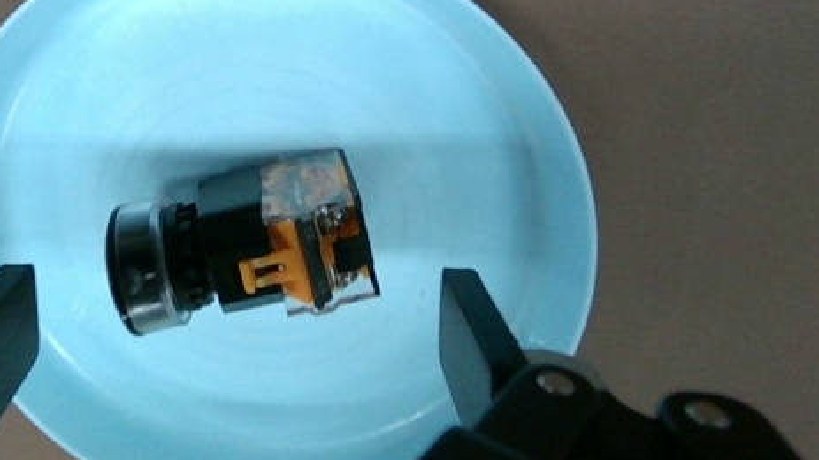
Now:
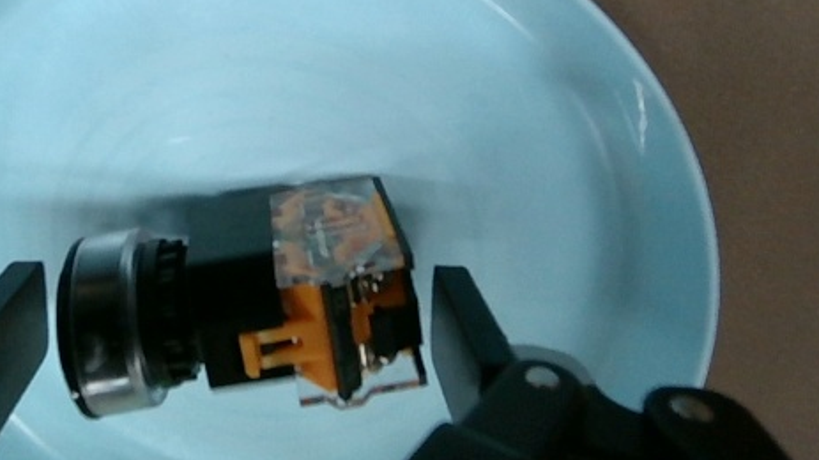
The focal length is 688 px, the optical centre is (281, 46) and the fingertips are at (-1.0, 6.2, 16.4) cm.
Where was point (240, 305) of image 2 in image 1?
[238, 241]
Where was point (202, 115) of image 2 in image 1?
[207, 108]
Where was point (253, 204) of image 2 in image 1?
[248, 174]
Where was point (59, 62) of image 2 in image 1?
[95, 75]
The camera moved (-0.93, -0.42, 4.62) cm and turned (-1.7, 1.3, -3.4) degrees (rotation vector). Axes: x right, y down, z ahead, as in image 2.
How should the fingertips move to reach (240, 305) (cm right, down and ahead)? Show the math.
In image 1: (238, 241)
Lens distortion: small
With the camera's turn undone = (238, 241) rotated by (1.7, -1.3, 3.4) degrees = (212, 216)
Shift in y = 216 − 305 = -89 px
Pixels from centre = 216 − 46 = 170 px
Depth = (focal length × move down − pixels from centre × move ahead) ÷ shift = (688 × (-0.42) − 170 × 4.62) ÷ (-89) = (-288.96 − 785.4) ÷ (-89) = -1074.36 ÷ (-89) = 12.1 cm
Right of the camera = (x − centre x) × depth ÷ focal length = (240 − 281) × 12.1 ÷ 688 = -0.7 cm
Down from the camera = (y − centre y) × depth ÷ focal length = (305 − 46) × 12.1 ÷ 688 = 4.6 cm
From the fingertips = (right, down, depth) − fingertips = (-0.7, 4.6, 12.1) − (-1.0, 6.2, 16.4) = (0.3, -1.6, -4.3) cm
If I closed now, would that point be between the fingertips? no
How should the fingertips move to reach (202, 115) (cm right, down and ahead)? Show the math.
In image 1: (207, 108)
Lens distortion: small
With the camera's turn undone = (207, 108) rotated by (1.7, -1.3, 3.4) degrees = (188, 83)
Shift in y = 83 − 115 = -32 px
Pixels from centre = 83 − 46 = 37 px
Depth = (focal length × move down − pixels from centre × move ahead) ÷ shift = (688 × (-0.42) − 37 × 4.62) ÷ (-32) = (-288.96 − 170.94) ÷ (-32) = -459.9 ÷ (-32) = 14.4 cm
Right of the camera = (x − centre x) × depth ÷ focal length = (202 − 281) × 14.4 ÷ 688 = -1.7 cm
Down from the camera = (y − centre y) × depth ÷ focal length = (115 − 46) × 14.4 ÷ 688 = 1.4 cm
From the fingertips = (right, down, depth) − fingertips = (-1.7, 1.4, 14.4) − (-1.0, 6.2, 16.4) = (-0.7, -4.8, -2.0) cm
If I closed now, would that point be between the fingertips? no
